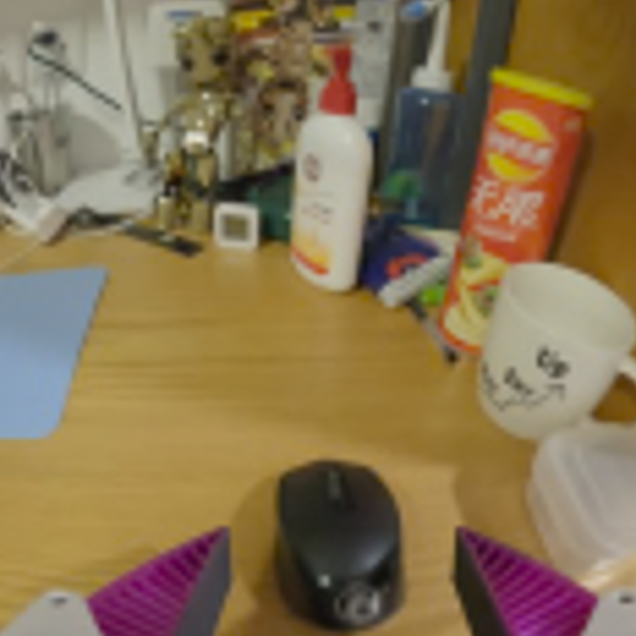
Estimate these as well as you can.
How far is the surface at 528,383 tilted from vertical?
4°
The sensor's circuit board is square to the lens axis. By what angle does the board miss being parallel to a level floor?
54°
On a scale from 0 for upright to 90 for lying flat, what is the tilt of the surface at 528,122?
1°
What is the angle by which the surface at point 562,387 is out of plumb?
4°
